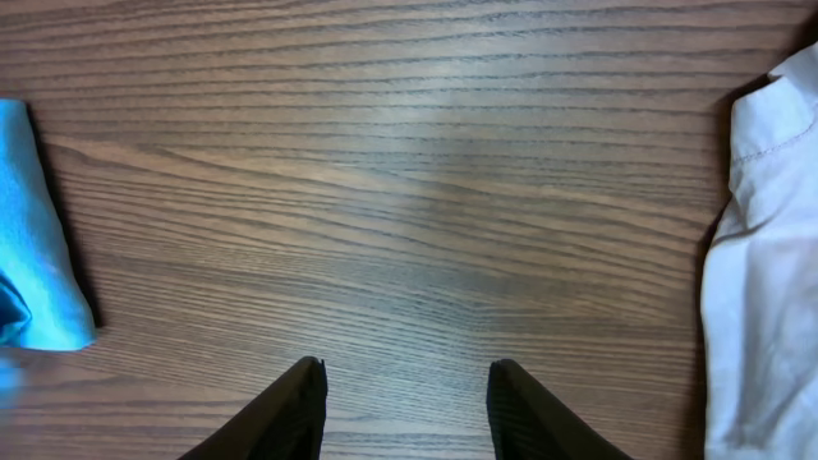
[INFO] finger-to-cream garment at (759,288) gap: 0.213 m
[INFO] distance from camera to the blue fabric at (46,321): 0.255 m
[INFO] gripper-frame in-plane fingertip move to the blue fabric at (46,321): left by 0.224 m and down by 0.087 m
